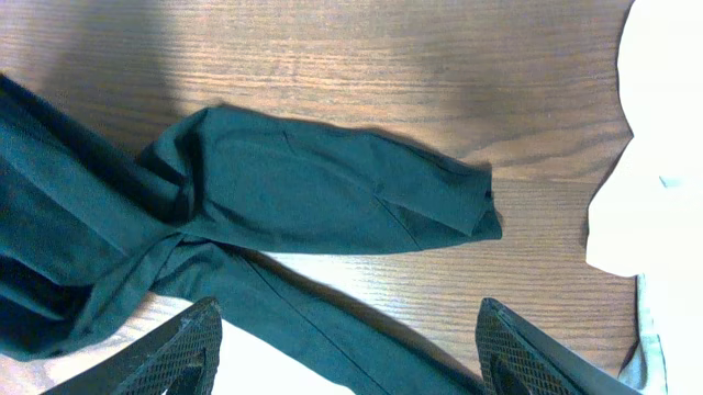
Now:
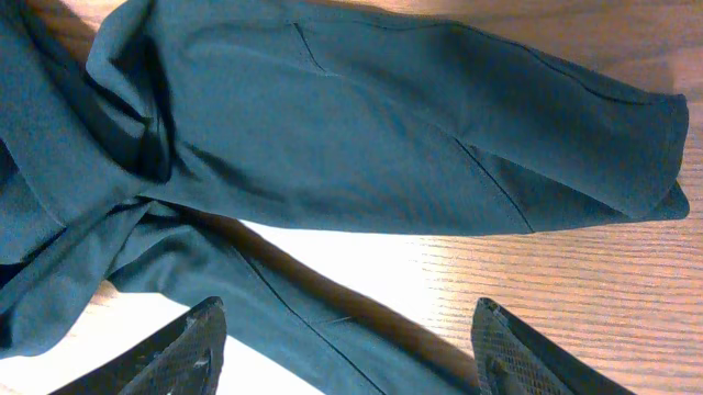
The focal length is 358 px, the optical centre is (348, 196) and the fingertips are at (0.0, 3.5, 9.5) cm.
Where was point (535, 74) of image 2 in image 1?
[411, 159]
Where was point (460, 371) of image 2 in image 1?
[397, 333]
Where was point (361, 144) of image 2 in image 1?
[319, 200]
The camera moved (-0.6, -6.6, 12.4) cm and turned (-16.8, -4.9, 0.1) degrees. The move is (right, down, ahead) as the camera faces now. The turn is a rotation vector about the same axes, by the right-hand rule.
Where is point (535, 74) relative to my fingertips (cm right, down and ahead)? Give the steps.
In image 1: (411, 159)
Lens distortion: small
Without the rotation = (411, 159) rotated by (16.8, 4.9, -0.1) degrees = (450, 44)
Shift in x = 450 - 535 = -85 px
Pixels from centre = 450 - 348 = 102 px
Depth = (focal length · move right - pixels from centre · move ahead) / shift = (358 · (-0.6) - 102 · 12.4) / (-85) = (-214.8 - 1264.8) / (-85) = -1479.6 / (-85) = 17.4 cm
Right of the camera = (x - centre x) · depth / focal length = (535 - 348) · 17.4 / 358 = 9.1 cm
Down from the camera = (y - centre y) · depth / focal length = (74 - 196) · 17.4 / 358 = -5.9 cm
From the fingertips = (right, down, depth) - fingertips = (9.1, -5.9, 17.4) - (0.0, 3.5, 9.5) = (9.1, -9.4, 7.9) cm
Would closing now pinch that exact spot? no
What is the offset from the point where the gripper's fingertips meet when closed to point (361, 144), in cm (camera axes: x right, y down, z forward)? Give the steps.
In image 1: (319, 200)
Lens distortion: small
Without the rotation = (319, 200) rotated by (16.8, 4.9, -0.1) degrees = (349, 92)
Shift in y = 92 - 144 = -52 px
Pixels from centre = 92 - 196 = -104 px
Depth = (focal length · move down - pixels from centre · move ahead) / shift = (358 · (-6.6) - (-104) · 12.4) / (-52) = (-2362.8 - (-1289.6)) / (-52) = -1073.2 / (-52) = 20.6 cm
Right of the camera = (x - centre x) · depth / focal length = (361 - 348) · 20.6 / 358 = 0.7 cm
Down from the camera = (y - centre y) · depth / focal length = (144 - 196) · 20.6 / 358 = -3.0 cm
From the fingertips = (right, down, depth) - fingertips = (0.7, -3.0, 20.6) - (0.0, 3.5, 9.5) = (0.7, -6.5, 11.1) cm
Would closing now pinch that exact spot? no
